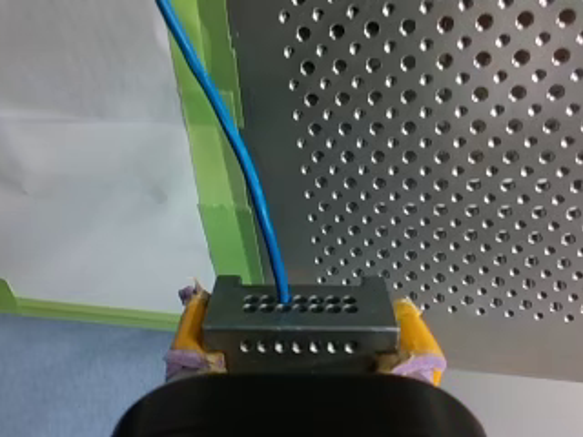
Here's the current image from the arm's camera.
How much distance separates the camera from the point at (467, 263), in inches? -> 15.3
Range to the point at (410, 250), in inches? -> 15.5
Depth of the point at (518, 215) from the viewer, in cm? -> 35.7
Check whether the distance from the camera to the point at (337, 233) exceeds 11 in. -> Yep.
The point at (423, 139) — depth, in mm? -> 345
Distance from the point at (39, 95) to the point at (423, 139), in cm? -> 28.7
